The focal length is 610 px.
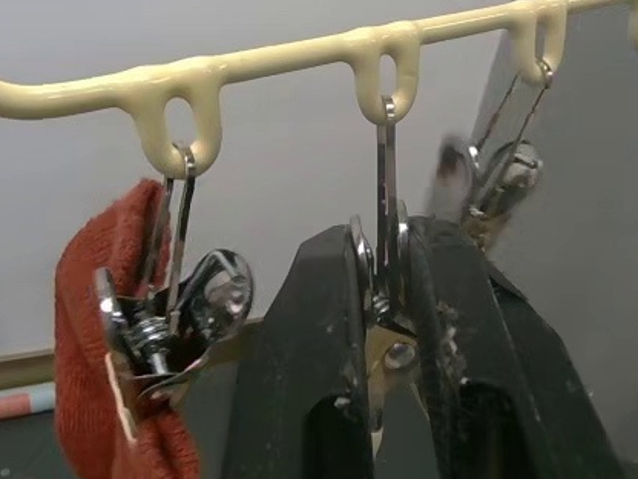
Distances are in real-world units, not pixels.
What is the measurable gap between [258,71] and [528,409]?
0.228ft

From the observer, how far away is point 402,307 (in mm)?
99

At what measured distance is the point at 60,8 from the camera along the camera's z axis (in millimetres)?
617

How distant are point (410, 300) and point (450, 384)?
0.02m

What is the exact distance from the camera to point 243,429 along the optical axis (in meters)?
0.07

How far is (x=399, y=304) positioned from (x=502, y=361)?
0.03 metres

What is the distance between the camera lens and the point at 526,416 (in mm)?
63

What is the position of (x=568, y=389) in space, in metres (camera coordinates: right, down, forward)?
(0.027, 0.016, 0.066)

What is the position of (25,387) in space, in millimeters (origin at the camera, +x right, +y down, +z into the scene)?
(-438, 220, 919)

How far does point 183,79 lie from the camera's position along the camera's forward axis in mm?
99

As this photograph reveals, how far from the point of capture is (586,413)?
6.4 cm

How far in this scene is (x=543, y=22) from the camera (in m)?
0.13

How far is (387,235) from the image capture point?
105mm

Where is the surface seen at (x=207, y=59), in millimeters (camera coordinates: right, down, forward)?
(-19, -31, 102)

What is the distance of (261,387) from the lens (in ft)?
0.22
